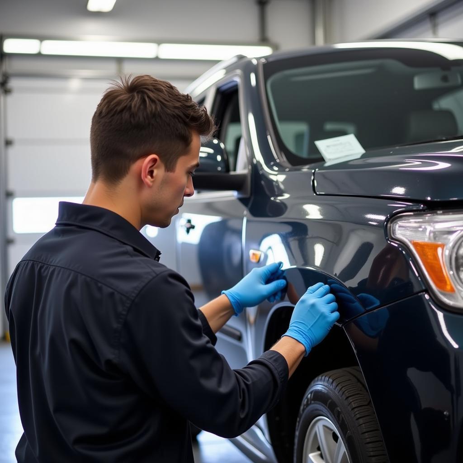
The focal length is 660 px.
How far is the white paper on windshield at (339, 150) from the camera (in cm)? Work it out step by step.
Opposite edges: (320, 153), (360, 143)
Real span: about 13.7 cm
Span in pixels = sqrt((360 - 320)^2 + (153 - 143)^2) = 41 px
Distance from the camera = focal length * real span / span in pixels = 660 * 13.7 / 41 = 220.5 cm
